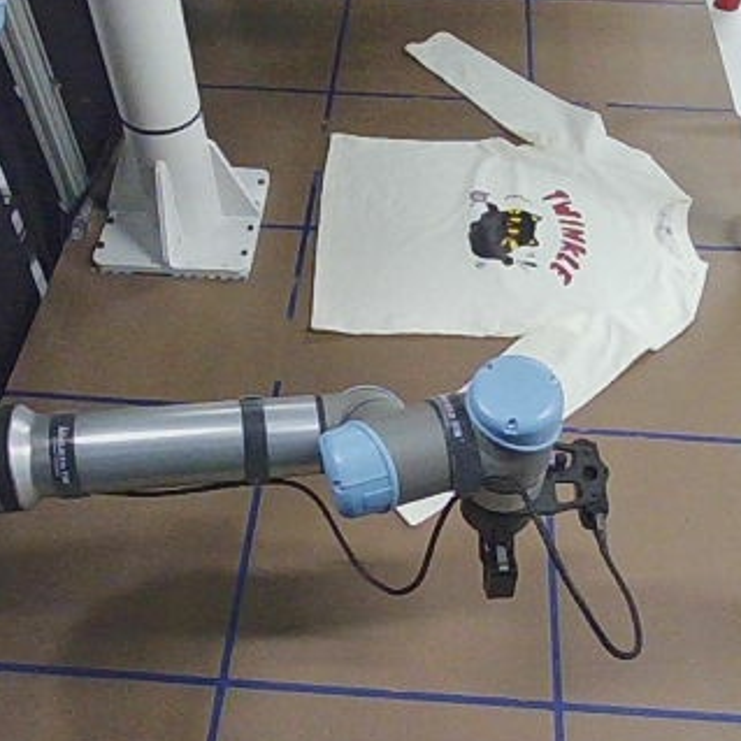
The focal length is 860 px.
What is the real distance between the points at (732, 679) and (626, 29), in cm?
144.9
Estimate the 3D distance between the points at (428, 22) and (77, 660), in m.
1.512
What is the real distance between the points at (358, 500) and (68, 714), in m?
0.557
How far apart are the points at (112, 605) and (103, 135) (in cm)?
72.4
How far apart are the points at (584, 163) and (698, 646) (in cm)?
92.2
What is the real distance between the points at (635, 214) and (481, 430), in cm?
99.1
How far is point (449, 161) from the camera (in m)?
1.581
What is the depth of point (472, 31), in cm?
184.6
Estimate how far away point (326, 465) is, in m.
0.664
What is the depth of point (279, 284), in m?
1.404
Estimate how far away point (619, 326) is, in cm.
133.3
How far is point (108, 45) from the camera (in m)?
1.175
